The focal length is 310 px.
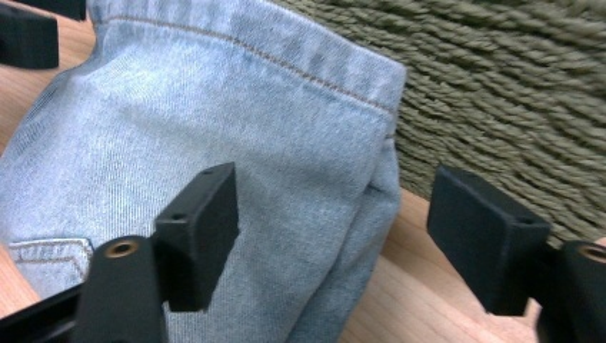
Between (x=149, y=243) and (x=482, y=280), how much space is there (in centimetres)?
7.5

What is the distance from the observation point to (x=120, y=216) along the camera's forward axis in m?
0.100

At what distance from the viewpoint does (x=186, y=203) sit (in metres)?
0.071

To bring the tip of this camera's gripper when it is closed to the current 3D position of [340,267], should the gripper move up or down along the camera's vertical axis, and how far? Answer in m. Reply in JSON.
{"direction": "down", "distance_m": 0.035}

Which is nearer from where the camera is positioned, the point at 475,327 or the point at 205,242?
the point at 205,242

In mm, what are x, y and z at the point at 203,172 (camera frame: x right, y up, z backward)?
(-29, 0, -91)

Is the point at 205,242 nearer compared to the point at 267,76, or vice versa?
the point at 205,242

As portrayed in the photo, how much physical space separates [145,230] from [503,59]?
13.2 centimetres

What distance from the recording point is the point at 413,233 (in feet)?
0.569

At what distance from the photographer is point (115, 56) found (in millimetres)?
130

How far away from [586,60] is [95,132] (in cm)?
17.3

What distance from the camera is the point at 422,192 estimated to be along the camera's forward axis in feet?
0.596

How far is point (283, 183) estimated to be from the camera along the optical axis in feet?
0.373

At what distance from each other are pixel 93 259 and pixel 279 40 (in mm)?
80

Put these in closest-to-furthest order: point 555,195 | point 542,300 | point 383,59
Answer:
point 542,300 → point 383,59 → point 555,195

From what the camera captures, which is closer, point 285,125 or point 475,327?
point 285,125

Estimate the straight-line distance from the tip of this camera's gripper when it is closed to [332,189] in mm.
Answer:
3

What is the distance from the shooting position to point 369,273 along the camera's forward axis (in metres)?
0.149

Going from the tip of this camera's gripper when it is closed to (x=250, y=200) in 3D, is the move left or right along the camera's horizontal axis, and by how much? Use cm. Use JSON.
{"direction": "left", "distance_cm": 2.5}

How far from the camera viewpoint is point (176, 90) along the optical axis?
114mm

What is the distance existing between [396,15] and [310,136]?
5.8 centimetres

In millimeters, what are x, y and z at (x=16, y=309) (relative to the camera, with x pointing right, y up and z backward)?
(-145, -70, -157)

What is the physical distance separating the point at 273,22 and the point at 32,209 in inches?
4.84

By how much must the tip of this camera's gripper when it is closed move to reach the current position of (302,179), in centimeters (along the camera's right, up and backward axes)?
(-0.9, 0.4, -0.1)

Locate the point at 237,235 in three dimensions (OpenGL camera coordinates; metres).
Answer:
(-0.019, -0.019, -0.093)

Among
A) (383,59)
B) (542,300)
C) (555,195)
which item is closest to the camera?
(542,300)

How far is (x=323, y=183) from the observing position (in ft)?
0.373
